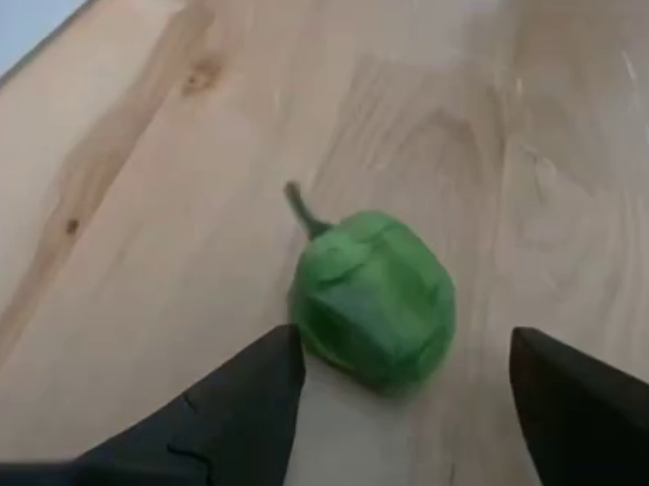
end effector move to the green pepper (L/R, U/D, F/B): left by 0.007 m / up by 0.012 m / forward by 0.001 m
